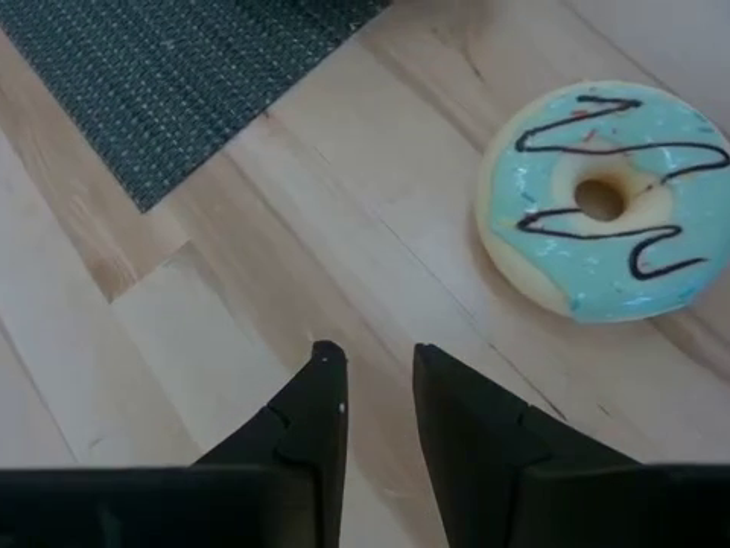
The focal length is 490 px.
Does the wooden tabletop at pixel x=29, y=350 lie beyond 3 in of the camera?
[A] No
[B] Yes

B

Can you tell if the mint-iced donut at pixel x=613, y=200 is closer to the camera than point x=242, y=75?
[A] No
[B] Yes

B

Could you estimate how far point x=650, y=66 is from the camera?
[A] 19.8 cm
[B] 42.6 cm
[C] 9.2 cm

A

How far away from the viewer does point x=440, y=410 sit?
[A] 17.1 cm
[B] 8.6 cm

B

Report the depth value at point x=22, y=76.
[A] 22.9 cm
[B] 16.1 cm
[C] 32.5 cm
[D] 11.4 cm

A

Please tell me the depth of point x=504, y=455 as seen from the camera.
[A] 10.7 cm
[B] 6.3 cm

B

